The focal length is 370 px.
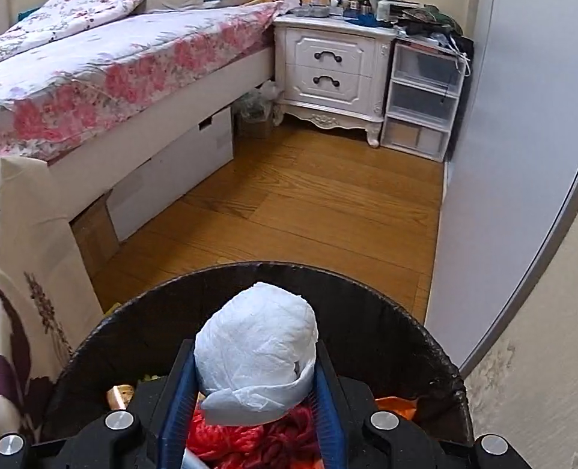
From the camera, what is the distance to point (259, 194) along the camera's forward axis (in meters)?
1.348

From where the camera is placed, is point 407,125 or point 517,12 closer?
point 517,12

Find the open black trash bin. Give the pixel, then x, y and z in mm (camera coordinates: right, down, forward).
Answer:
(378, 337), at (66, 74, 256)

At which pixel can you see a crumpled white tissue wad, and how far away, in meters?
(256,346), 0.095 meters

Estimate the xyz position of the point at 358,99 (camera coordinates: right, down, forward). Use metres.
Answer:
(0.320, -0.611, 1.584)

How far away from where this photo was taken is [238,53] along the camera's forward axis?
130.9cm

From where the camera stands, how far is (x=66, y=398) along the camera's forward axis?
20.4cm

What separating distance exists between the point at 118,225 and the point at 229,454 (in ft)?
3.267

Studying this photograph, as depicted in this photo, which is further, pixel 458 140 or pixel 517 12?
pixel 458 140

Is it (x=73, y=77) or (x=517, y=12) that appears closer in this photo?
(x=517, y=12)

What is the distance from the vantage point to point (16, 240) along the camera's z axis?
26.2cm

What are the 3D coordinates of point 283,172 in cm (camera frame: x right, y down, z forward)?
(-2.1, -25.0, 147.4)

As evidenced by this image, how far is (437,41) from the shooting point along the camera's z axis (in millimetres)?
1328

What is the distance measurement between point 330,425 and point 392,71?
5.441 ft

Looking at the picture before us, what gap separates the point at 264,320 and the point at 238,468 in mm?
190

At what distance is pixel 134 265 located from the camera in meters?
1.051

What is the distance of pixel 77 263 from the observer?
1.497ft

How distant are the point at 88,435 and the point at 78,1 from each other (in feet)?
8.546

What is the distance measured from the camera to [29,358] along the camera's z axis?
6.89 inches
